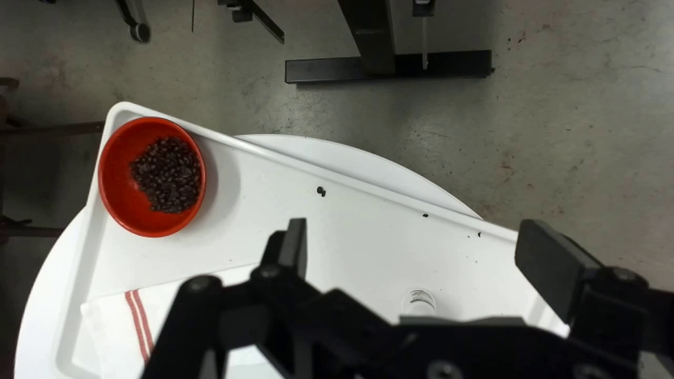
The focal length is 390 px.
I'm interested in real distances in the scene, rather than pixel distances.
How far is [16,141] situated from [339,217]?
3.573 feet

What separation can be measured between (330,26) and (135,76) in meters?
0.743

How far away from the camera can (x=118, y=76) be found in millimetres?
1432

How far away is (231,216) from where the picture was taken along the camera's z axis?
1.843ft

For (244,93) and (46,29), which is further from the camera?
(46,29)

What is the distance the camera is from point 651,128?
1112 millimetres

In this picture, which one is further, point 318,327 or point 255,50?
point 255,50

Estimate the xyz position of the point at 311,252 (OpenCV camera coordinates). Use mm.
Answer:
(-35, 87, 541)

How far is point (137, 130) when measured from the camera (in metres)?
0.545

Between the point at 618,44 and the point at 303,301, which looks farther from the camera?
the point at 618,44

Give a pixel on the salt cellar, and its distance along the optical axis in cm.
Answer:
[419,305], 47.3 cm

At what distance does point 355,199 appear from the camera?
20.62 inches

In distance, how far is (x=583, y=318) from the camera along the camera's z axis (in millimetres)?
90

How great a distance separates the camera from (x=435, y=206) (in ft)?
1.596

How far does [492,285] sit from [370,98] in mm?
883

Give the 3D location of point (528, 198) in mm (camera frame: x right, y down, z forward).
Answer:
(592, 24, 1195)

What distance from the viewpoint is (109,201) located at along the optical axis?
55.1cm

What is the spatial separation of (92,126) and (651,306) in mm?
1533
